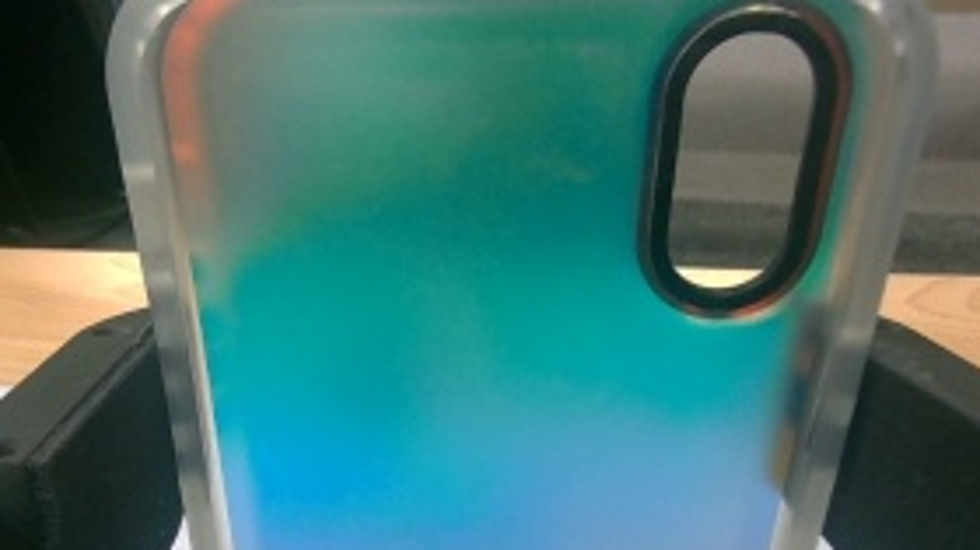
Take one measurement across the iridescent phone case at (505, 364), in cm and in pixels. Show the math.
Physical size ≈ 7.9 cm
Opposite edges: (162, 364), (862, 364)
Size in the image = 862 - 162 = 700 px
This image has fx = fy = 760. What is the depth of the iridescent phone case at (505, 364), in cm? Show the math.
Depth = focal length * physical size / size in the image = 760 * 7.9 / 700 = 8.6 cm
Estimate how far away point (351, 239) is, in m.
0.08
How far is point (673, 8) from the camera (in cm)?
7.3
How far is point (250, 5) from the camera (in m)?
0.07
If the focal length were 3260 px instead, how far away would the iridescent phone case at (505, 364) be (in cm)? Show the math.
Depth = focal length * physical size / size in the image = 3260 * 7.9 / 700 = 36.8 cm
